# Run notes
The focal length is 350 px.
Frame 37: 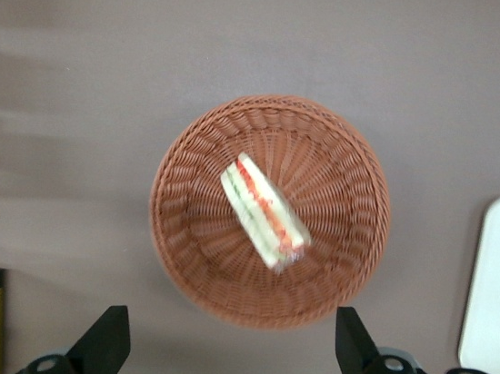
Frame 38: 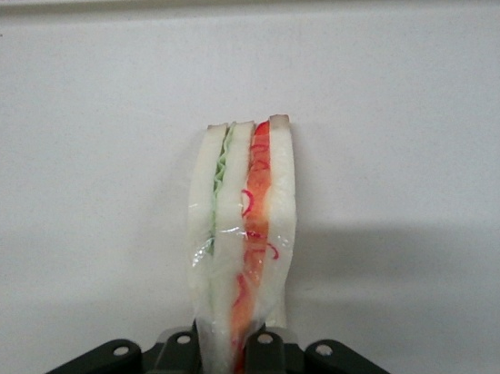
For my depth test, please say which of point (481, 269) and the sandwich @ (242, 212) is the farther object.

point (481, 269)

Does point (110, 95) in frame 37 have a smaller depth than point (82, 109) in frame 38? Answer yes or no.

no

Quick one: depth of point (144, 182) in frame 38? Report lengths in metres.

0.22 m

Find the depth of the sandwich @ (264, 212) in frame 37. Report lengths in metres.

0.38 m

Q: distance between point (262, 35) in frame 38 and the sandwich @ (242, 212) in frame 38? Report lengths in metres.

0.12 m

